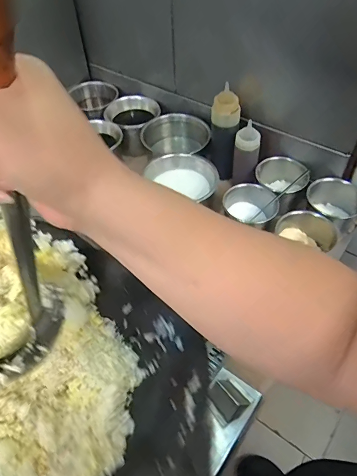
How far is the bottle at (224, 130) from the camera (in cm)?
91.9
